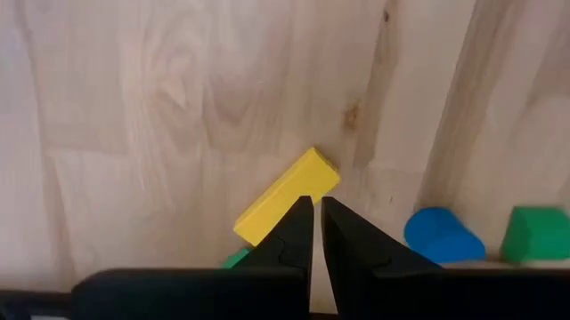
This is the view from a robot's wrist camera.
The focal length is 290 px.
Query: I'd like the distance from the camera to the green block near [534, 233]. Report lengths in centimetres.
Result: I'd estimate 17.7cm.
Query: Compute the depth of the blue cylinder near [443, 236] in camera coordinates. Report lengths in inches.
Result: Maybe 6.4in.
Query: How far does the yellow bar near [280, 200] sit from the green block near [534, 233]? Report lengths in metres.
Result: About 0.159m apart.
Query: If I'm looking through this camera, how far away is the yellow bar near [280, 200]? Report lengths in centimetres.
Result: Around 17.3cm.
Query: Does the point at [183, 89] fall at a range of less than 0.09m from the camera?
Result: no
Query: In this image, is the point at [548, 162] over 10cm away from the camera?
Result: yes
